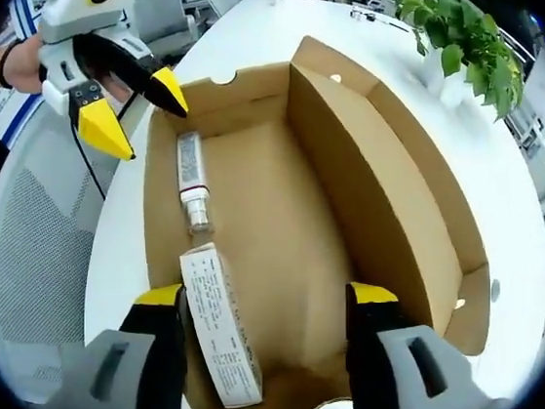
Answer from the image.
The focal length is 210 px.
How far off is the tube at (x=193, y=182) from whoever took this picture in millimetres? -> around 190 mm
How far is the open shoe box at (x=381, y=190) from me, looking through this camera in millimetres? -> around 123 mm
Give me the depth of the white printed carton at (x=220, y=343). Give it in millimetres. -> around 103 mm
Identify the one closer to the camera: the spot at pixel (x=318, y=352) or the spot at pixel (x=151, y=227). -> the spot at pixel (x=151, y=227)
